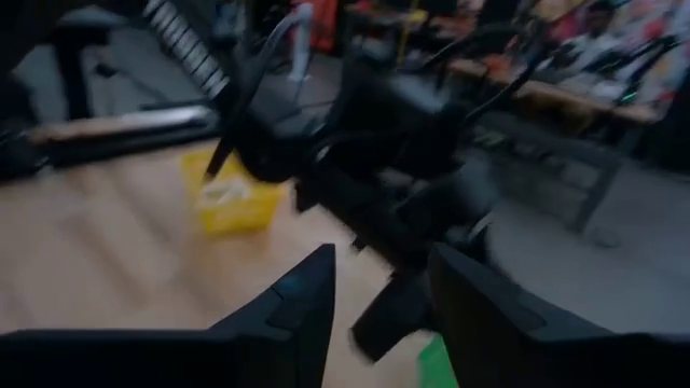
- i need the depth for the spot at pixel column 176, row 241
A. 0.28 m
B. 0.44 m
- B.
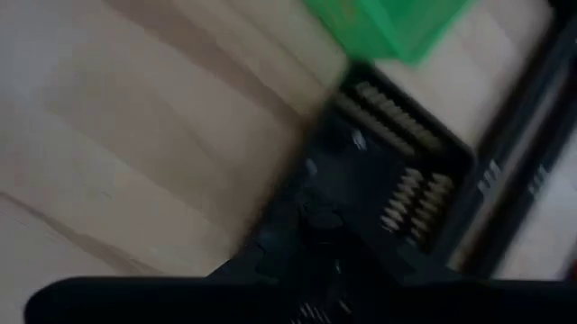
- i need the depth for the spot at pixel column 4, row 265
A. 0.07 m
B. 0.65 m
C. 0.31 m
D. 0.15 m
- D.
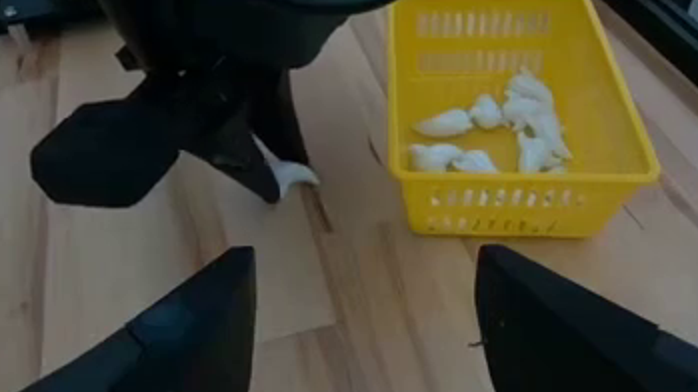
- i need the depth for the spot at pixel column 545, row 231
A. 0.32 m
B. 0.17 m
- A.
